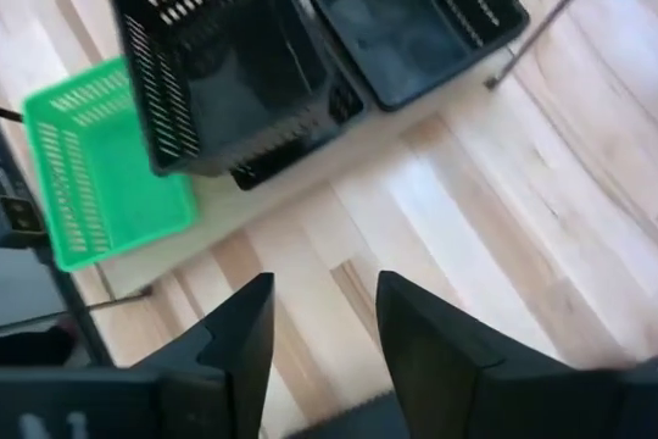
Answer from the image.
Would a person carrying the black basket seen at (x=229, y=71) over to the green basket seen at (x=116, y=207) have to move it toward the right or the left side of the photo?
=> Left
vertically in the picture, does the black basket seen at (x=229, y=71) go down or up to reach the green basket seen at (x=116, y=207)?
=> Down
